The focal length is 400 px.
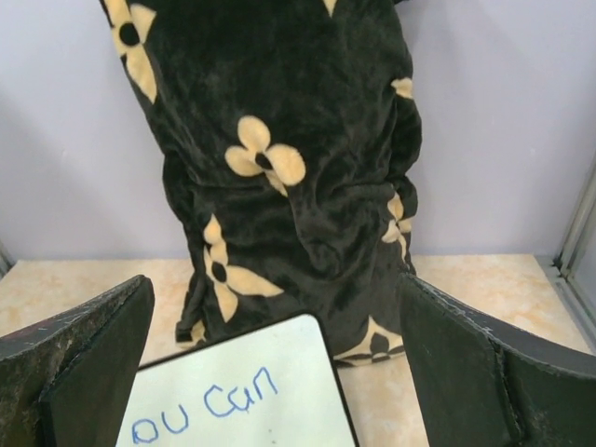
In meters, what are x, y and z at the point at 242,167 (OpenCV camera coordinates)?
(-0.065, -0.066, 0.472)

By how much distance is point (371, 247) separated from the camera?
1.685ft

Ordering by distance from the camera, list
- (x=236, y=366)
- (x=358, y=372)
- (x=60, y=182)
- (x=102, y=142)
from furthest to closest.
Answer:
1. (x=60, y=182)
2. (x=102, y=142)
3. (x=358, y=372)
4. (x=236, y=366)

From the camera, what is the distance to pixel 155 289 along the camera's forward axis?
2.582ft

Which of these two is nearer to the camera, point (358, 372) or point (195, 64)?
point (195, 64)

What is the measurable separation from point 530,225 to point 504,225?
0.05 m

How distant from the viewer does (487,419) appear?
8.4cm

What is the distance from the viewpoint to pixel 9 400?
0.07 meters

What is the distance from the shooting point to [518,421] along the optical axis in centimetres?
7.4

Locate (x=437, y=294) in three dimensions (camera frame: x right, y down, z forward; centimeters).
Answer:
(4.1, 2.1, 12.0)

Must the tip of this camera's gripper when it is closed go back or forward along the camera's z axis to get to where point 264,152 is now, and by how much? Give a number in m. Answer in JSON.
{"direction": "forward", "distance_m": 0.296}

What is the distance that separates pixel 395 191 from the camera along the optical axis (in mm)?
583

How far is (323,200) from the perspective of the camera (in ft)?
1.55

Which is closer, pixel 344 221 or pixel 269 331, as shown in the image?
pixel 269 331

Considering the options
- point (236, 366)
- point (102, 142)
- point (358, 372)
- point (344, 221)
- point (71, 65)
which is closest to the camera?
point (236, 366)

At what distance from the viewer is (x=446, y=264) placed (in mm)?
782

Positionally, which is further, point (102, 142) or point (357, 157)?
point (102, 142)

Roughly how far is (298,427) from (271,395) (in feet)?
0.16

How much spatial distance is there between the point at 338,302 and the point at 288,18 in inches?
13.40

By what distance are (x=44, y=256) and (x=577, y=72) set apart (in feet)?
3.54

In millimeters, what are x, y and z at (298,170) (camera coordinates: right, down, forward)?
(0, -58, 444)

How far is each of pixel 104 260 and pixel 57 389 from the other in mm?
885

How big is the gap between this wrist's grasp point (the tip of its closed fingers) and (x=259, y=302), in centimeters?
39.9

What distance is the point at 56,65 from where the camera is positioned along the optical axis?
0.65 metres

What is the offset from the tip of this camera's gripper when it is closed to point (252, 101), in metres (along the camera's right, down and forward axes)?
(-0.041, -0.155, 0.290)

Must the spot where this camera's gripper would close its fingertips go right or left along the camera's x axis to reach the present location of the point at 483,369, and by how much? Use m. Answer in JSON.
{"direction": "right", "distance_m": 0.048}

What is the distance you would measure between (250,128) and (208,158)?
80 mm
